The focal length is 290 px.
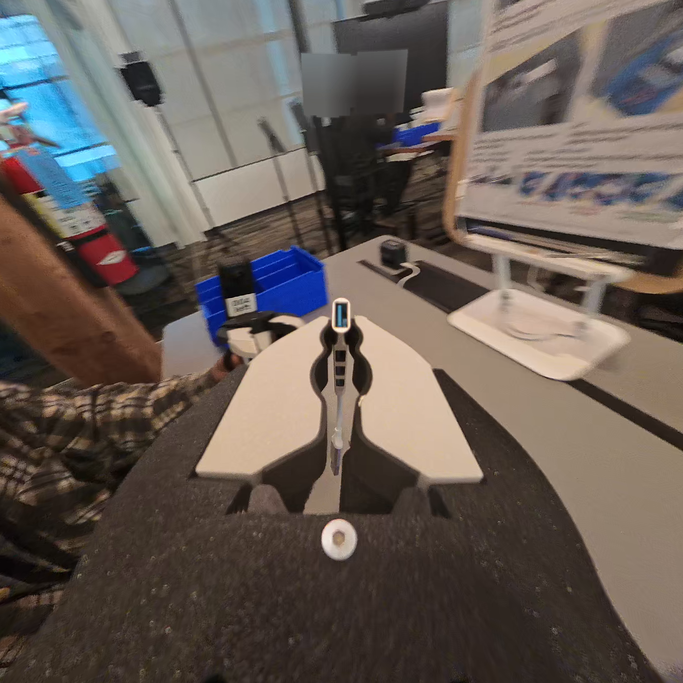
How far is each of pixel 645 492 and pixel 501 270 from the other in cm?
35.8

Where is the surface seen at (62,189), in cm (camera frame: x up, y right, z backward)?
(33.6, -61.5, -63.2)

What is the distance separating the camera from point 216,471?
63 millimetres

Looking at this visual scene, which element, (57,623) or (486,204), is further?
(486,204)

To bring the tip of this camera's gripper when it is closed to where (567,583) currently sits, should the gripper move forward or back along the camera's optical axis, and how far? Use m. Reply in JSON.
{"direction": "back", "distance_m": 0.096}

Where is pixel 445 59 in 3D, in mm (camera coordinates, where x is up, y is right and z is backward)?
(3747, 1388, -3809)

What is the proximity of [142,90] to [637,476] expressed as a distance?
12.903 ft

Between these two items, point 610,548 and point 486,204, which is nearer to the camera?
point 610,548

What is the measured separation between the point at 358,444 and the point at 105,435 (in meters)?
0.55

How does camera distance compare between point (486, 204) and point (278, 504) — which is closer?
point (278, 504)

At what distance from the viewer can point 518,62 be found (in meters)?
0.34

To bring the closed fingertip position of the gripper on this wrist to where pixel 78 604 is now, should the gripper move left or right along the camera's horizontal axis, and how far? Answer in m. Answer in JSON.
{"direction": "left", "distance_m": 0.041}

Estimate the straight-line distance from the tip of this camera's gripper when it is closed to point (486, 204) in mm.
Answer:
410

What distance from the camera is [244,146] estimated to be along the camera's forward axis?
176.10 inches

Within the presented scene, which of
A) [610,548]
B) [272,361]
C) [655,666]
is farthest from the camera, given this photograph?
[610,548]

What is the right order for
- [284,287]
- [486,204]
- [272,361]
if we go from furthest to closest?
[284,287] > [486,204] > [272,361]

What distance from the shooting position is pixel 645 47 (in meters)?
0.26

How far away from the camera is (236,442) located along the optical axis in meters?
0.07

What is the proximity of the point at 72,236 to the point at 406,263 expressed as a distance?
82.1 centimetres

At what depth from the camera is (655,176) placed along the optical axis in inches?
10.88

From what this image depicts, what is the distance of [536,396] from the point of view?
404 mm

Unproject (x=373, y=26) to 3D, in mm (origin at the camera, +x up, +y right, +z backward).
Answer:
(3663, 374, -3332)

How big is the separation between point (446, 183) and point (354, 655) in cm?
481.5

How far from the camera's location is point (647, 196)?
11.24 inches

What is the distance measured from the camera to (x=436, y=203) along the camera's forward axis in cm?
348.6

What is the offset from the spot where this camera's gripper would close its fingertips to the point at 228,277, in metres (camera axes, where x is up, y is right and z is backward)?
(0.076, -0.152, -0.239)

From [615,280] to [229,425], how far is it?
0.44m
